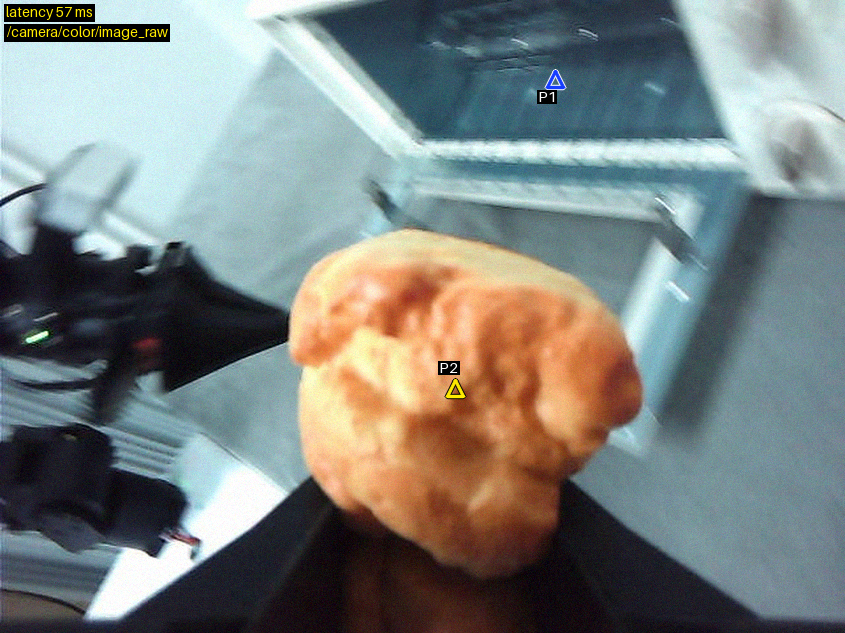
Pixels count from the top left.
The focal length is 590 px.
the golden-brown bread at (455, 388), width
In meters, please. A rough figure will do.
0.05

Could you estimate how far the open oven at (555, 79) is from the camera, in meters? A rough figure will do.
0.48

